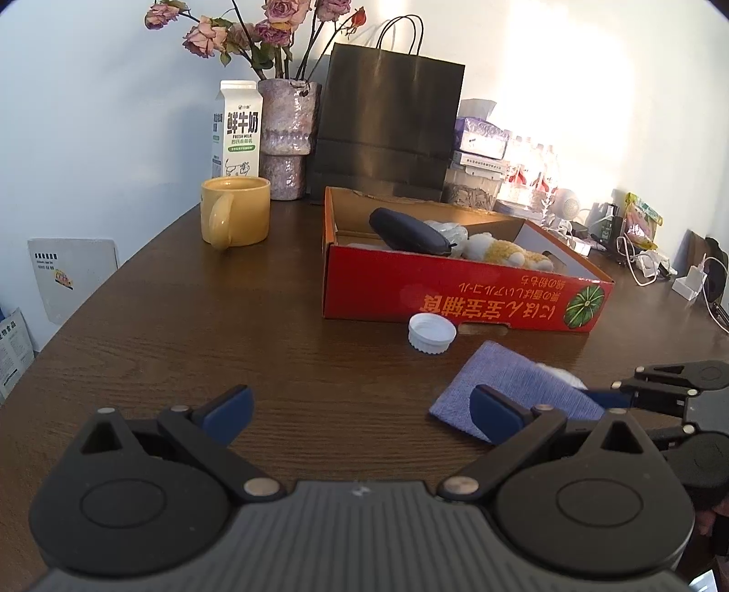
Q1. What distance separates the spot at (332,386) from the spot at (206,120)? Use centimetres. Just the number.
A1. 69.9

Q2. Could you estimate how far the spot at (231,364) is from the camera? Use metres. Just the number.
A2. 0.237

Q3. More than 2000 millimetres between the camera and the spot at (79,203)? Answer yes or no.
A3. No

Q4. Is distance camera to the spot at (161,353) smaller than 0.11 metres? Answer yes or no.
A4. No

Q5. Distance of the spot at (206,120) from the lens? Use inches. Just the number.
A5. 24.8

